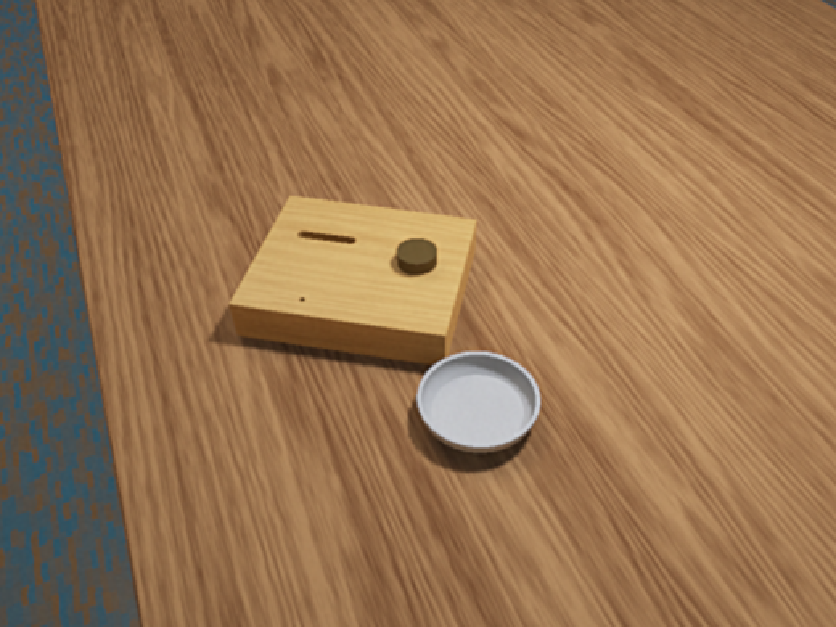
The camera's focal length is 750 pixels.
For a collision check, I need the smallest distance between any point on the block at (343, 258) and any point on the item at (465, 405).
approximately 0.7cm
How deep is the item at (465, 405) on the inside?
approximately 1.4cm
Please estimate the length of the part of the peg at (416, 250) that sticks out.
approximately 1.1cm
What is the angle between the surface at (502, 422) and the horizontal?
approximately 0 degrees
